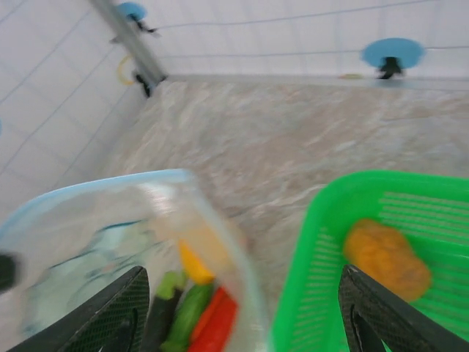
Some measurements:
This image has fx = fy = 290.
Laterally, the green basket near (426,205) lies away from the gripper tips by 181 mm right.
The approach depth from the fingertips to the green basket is about 170 mm.
